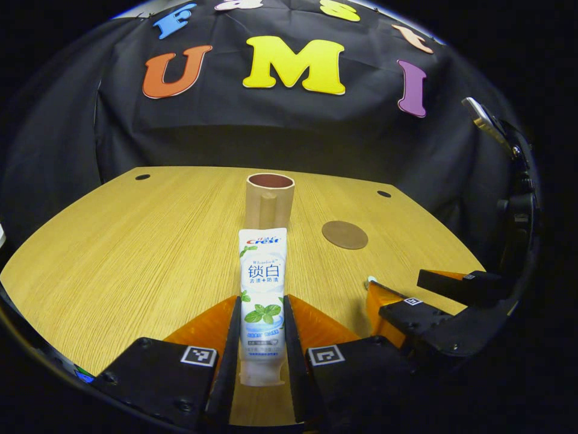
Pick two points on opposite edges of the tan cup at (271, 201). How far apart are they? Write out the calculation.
Actual size: about 6.7 cm
Endpoints: (245, 200), (291, 202)
Apparent size = sqrt((291 - 245)^2 + (202 - 200)^2) = 46 px
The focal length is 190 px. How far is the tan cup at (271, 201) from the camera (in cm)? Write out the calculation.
Distance = focal length * actual size / apparent size = 190 * 6.7 / 46 = 27.7 cm
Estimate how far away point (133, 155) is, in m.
0.60
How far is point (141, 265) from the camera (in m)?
0.23
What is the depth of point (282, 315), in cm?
11.6
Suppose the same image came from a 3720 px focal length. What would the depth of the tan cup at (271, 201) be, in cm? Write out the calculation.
Distance = focal length * actual size / apparent size = 3720 * 6.7 / 46 = 541.8 cm
